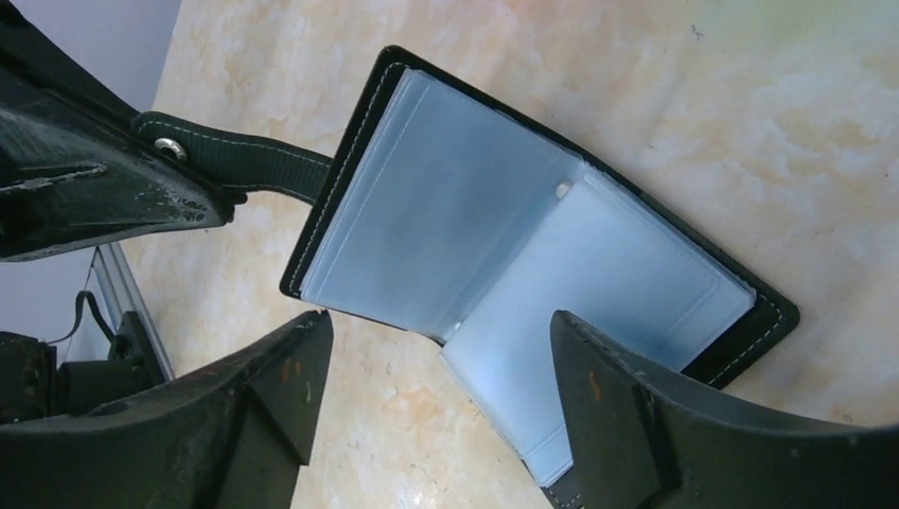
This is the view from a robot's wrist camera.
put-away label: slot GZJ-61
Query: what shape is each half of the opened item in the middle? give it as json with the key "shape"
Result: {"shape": "rectangle"}
Query: Am I to the right of the sleeves at <498, 239>, meaning I should slide left?
Result: No.
Query: Approach-axis distance from fingertips to the sleeves at <498, 239>, please. Answer in inches. Digits only.
Result: 1.3
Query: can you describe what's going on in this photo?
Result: a dark holder with pale stitching lies open, showing clear plastic sleeves inside, and a strap with a metal snap sticks out from one side. two dark gripper fingers reach in from the bottom, and more dark equipment shows at the left.
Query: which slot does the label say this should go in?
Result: the label says it should go in slot GZJ-61.
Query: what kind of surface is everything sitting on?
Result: it's a cream and tan surface with a marbled pattern.
